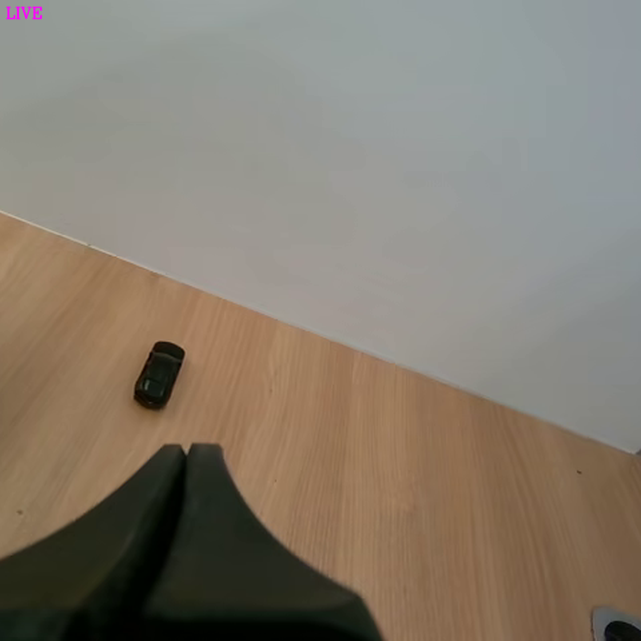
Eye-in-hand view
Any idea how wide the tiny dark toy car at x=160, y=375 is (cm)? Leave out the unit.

2.7

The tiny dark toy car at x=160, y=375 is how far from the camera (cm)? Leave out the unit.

40.2

